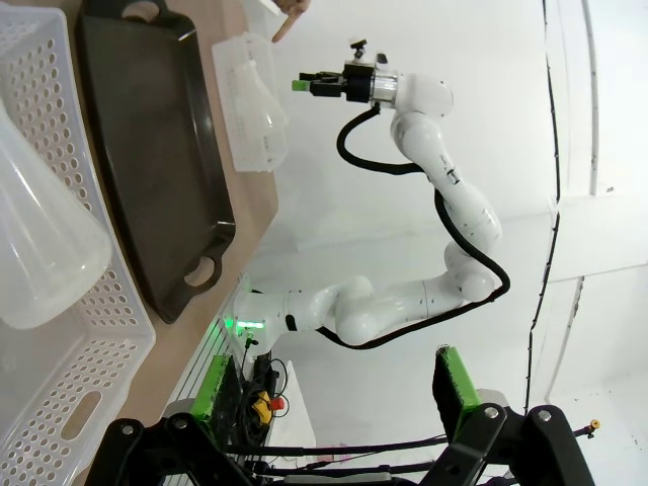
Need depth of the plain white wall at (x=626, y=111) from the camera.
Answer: 1.29 metres.
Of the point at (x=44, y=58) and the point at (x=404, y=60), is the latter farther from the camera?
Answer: Yes
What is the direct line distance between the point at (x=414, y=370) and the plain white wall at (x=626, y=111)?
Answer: Looks like 1.90 metres.
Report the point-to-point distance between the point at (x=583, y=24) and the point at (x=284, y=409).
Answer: About 2.08 metres.
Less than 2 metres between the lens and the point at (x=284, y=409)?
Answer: Yes
